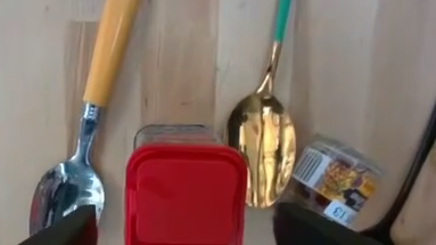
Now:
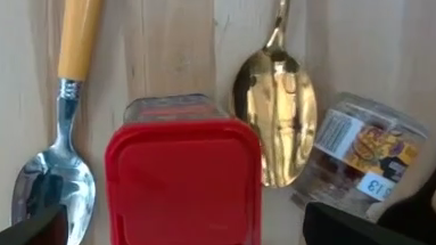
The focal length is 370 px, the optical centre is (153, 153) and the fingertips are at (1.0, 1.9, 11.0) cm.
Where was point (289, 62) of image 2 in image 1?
[276, 105]
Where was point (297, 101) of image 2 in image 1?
[280, 138]
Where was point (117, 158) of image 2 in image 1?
[136, 170]
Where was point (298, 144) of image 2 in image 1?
[279, 172]
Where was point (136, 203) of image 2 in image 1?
[147, 206]
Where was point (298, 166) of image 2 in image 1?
[278, 192]
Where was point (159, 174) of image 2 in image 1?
[168, 184]
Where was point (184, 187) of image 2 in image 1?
[185, 196]
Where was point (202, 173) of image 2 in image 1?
[200, 186]
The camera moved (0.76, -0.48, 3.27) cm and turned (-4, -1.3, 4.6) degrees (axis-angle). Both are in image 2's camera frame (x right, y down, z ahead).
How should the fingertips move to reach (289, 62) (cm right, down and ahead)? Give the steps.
Match in image 1: (276, 105)
Lens distortion: small
Corrected for the turn = (276, 105) rotated by (4, 1.3, -4.6) degrees = (282, 68)
Disparity in x = 282 − 289 = -7 px, too small to triangulate
Depth ≈ 17.0 cm
Right of the camera = (x − centre x) × depth / focal length = (289 − 153) × 17.0 / 370 = 6.2 cm
Down from the camera = (y − centre y) × depth / focal length = (62 − 153) × 17.0 / 370 = -4.2 cm
Offset = (right, down, depth) − fingertips = (6.2, -4.2, 17.0) − (1.0, 1.9, 11.0) = (5.2, -6.1, 6.0) cm
Would the fingertips close on that exact spot? no
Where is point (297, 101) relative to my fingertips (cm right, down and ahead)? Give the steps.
Match in image 1: (280, 138)
Lens distortion: small
Corrected for the turn = (280, 138) rotated by (4, 1.3, -4.6) degrees = (288, 101)
Disparity in x = 288 − 297 = -9 px, too small to triangulate
Depth ≈ 16.4 cm
Right of the camera = (x − centre x) × depth / focal length = (297 − 153) × 16.4 / 370 = 6.4 cm
Down from the camera = (y − centre y) × depth / focal length = (101 − 153) × 16.4 / 370 = -2.3 cm
Offset = (right, down, depth) − fingertips = (6.4, -2.3, 16.4) − (1.0, 1.9, 11.0) = (5.4, -4.2, 5.4) cm
Would the fingertips close on that exact spot? no
